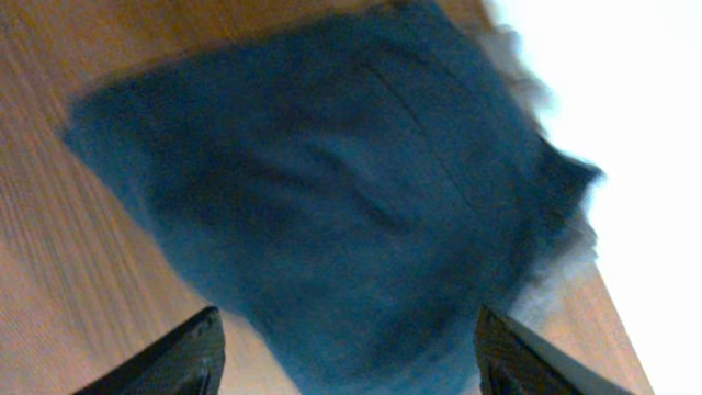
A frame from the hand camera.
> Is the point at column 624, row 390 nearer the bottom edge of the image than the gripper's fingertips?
Yes.
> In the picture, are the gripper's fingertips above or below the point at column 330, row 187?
The gripper's fingertips appear below the point at column 330, row 187 in the picture.
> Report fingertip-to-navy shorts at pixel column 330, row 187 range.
My estimate: 15.4 cm.
